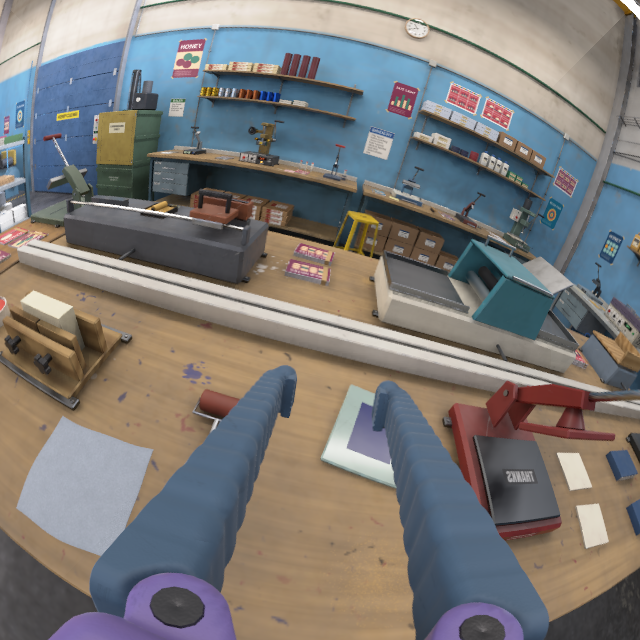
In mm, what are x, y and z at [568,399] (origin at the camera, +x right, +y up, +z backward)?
(422, -135, -364)

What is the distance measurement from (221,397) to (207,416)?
4.2 cm

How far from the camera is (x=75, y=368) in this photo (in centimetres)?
40.1

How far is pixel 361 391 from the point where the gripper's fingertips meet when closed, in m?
0.331

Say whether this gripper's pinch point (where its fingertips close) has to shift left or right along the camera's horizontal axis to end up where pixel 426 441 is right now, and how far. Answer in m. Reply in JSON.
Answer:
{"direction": "right", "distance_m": 0.043}

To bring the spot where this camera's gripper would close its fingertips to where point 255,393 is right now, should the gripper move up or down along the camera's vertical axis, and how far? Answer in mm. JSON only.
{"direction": "up", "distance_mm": 28}

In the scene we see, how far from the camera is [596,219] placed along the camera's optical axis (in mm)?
2776

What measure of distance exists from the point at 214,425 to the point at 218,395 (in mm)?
56

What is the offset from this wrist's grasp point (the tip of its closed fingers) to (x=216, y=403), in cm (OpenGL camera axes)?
(-19.0, -6.3, -17.4)

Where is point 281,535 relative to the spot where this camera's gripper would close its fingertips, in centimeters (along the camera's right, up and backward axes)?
(-7.0, -23.0, -5.1)

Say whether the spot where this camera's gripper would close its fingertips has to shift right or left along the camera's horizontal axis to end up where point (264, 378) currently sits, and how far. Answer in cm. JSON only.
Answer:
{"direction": "left", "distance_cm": 6.4}

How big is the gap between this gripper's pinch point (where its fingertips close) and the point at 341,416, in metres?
0.271

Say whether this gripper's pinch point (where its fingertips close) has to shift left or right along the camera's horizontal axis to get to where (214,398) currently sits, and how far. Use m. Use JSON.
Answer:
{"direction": "left", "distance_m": 0.194}

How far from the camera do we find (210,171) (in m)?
3.528

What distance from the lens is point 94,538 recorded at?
0.243 meters

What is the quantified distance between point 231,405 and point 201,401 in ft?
0.176

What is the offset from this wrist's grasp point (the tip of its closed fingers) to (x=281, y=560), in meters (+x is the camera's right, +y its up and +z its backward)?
(-0.068, -0.253, -0.019)

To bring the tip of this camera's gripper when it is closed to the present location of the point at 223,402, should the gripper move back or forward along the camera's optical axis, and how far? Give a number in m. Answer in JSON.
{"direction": "forward", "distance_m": 0.177}

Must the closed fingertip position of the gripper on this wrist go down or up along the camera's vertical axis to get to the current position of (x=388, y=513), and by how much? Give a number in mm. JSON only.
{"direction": "down", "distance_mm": 237}

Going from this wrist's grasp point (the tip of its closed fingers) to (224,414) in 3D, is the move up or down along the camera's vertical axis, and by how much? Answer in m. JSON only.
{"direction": "down", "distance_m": 0.082}
